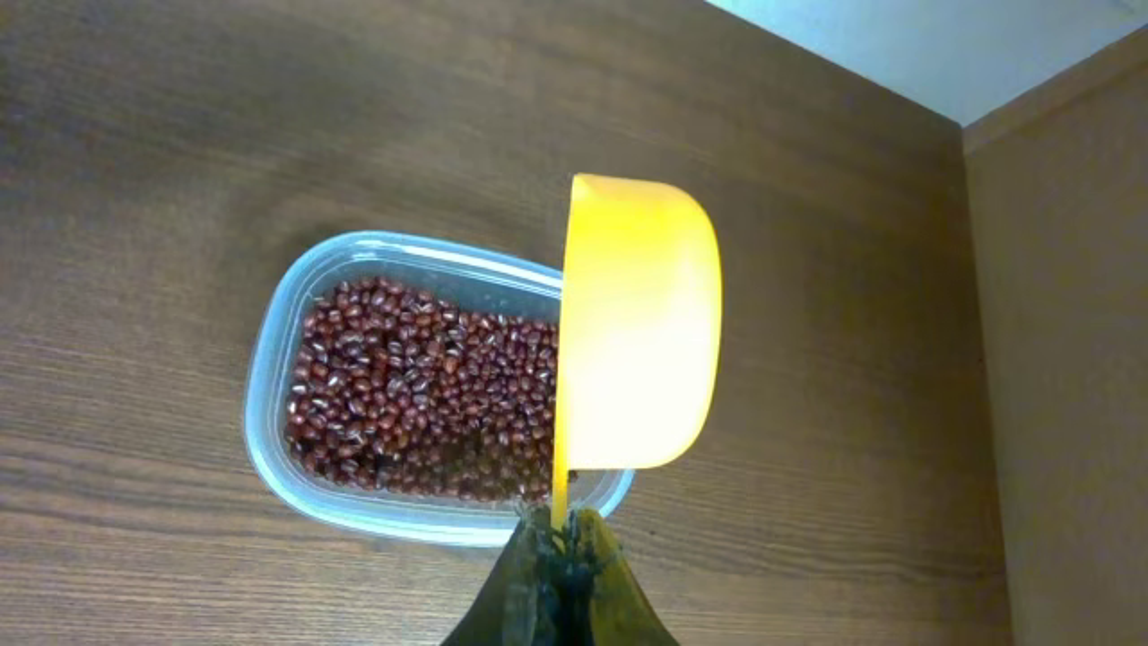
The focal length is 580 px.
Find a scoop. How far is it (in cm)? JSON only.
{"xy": [639, 322], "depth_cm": 10.0}
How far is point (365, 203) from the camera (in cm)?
31.7
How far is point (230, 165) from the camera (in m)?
0.295
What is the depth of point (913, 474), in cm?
43.1
